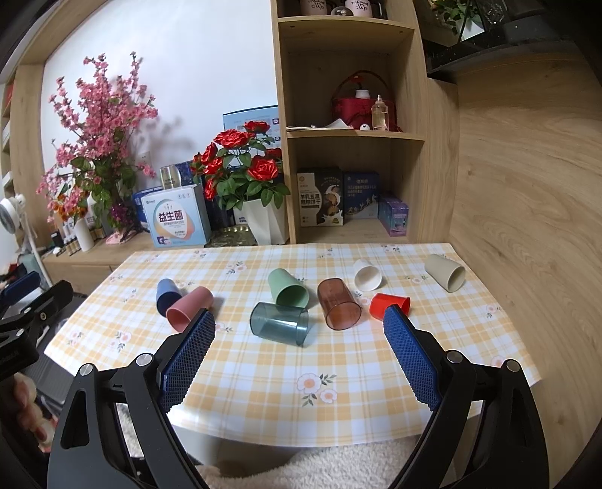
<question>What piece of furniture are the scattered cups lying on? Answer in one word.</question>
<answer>Table</answer>
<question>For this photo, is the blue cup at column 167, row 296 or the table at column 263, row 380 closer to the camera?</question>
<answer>The table.</answer>
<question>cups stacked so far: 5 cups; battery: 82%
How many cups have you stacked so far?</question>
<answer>I have stacked 5 cups so far.</answer>
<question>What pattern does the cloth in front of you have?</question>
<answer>Yellow-and-white plaid with flowers</answer>
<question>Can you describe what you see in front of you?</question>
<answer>Several cups in different colours lie on their sides on a cloth-covered table, with my two gripper arms in front and shelves, boxes and flowers behind.</answer>
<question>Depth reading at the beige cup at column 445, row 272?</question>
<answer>0.466 m.</answer>
